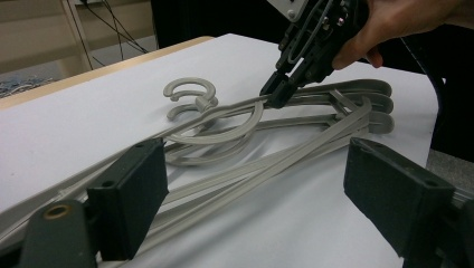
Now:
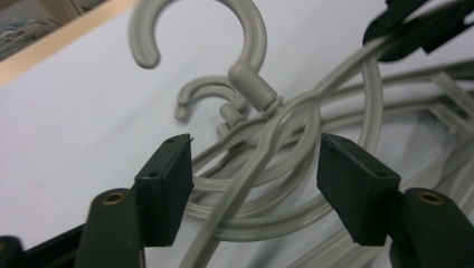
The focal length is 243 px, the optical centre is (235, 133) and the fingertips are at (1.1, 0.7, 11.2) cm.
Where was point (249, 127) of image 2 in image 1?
[217, 112]
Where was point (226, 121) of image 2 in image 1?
[199, 110]
